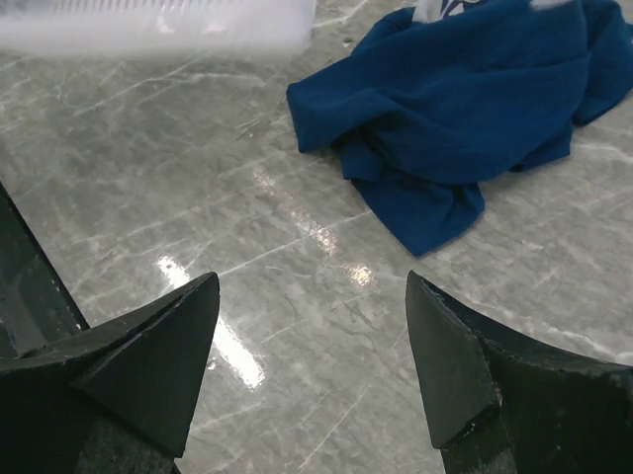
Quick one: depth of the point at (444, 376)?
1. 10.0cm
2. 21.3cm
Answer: 1
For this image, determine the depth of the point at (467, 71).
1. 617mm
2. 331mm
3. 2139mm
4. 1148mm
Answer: 2
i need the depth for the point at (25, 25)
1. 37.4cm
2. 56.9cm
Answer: 2
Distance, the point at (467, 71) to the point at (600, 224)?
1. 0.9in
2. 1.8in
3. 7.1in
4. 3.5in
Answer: 3
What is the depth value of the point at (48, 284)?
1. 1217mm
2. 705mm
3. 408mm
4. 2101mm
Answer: 3
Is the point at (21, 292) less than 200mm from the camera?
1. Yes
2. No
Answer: 2
